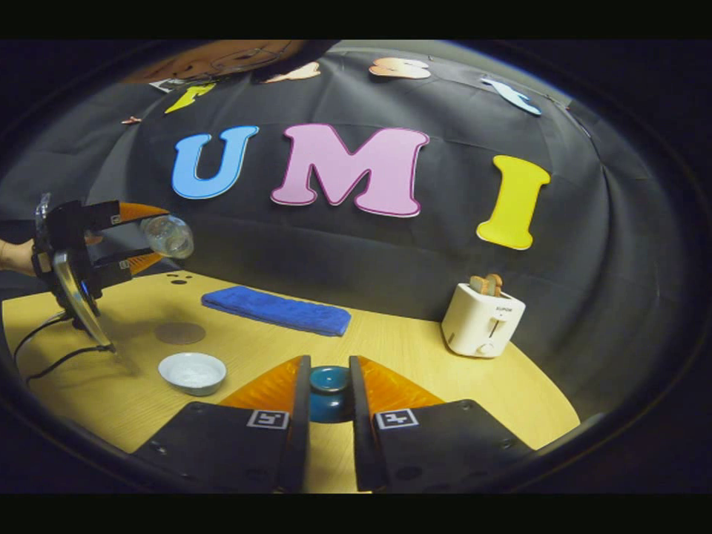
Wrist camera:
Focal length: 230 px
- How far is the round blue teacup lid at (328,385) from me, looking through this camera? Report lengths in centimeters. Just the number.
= 10.6
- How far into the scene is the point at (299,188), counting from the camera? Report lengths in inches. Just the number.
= 20.7
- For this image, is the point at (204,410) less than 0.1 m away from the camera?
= Yes.
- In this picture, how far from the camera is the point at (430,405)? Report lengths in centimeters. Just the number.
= 7.5
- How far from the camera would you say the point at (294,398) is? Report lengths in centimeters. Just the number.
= 7.9
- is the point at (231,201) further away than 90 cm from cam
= No.
